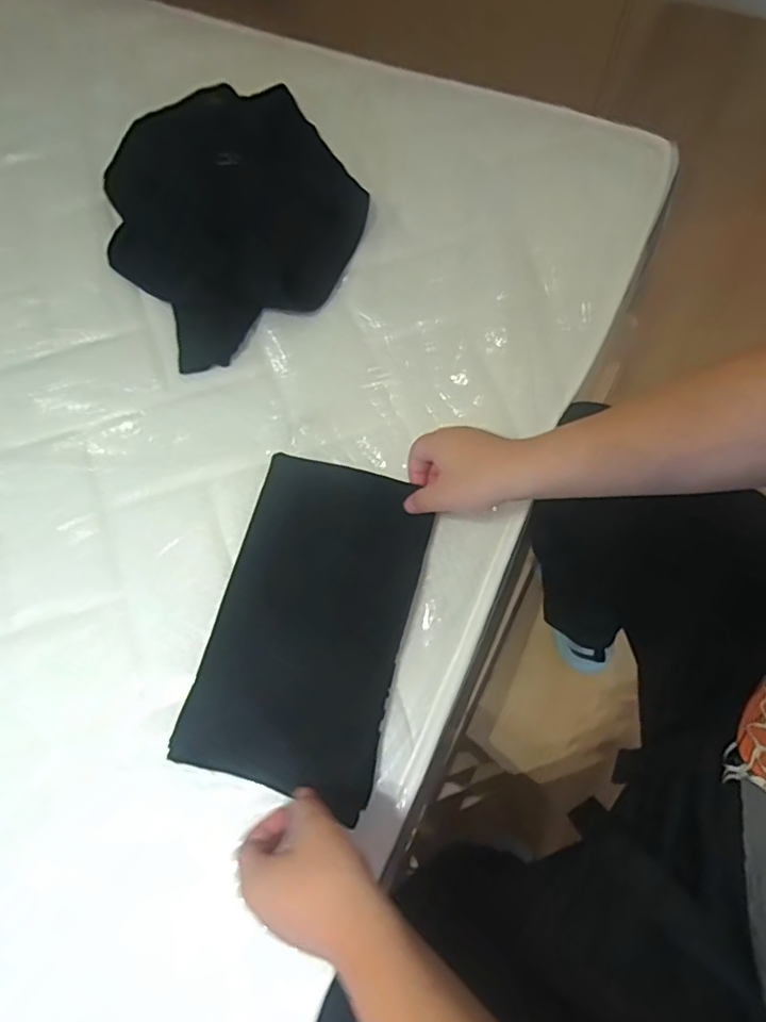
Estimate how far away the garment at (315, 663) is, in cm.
55.3
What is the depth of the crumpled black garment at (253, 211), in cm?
67.7
